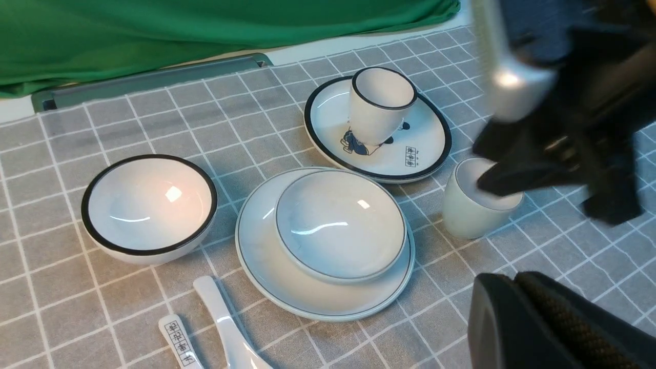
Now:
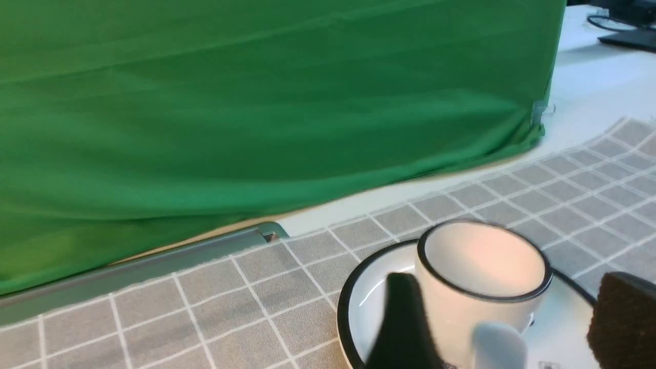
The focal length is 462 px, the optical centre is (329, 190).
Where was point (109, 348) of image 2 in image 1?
[174, 117]
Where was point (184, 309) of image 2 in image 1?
[213, 101]
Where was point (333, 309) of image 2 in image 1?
[301, 111]
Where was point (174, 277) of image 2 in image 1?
[203, 81]
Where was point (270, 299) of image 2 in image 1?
[264, 101]
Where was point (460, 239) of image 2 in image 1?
[375, 77]
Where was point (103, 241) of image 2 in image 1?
[156, 53]
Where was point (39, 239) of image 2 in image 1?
[119, 47]
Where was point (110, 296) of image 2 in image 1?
[166, 88]
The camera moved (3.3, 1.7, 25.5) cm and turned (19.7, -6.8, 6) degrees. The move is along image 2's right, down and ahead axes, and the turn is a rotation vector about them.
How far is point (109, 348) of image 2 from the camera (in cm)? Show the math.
Match in image 1: (174, 117)
Lens distortion: small
Corrected for the turn = (174, 117) rotated by (-19.7, 6.8, -6) degrees = (234, 291)
Shift in x = 234 - 109 = 125 px
Pixels from centre = 234 - 329 = -95 px
Depth = (focal length * move right - pixels from centre * move ahead) / shift = (462 * 3.3 - (-95) * 25.5) / 125 = (1524.6 - (-2422.5)) / 125 = 3947.1 / 125 = 31.6 cm
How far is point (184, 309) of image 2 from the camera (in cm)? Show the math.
Match in image 1: (213, 101)
Lens distortion: small
Corrected for the turn = (213, 101) rotated by (-19.7, 6.8, -6) degrees = (270, 271)
Shift in x = 270 - 184 = 86 px
Pixels from centre = 270 - 329 = -59 px
Depth = (focal length * move right - pixels from centre * move ahead) / shift = (462 * 3.3 - (-59) * 25.5) / 86 = (1524.6 - (-1504.5)) / 86 = 3029.1 / 86 = 35.2 cm
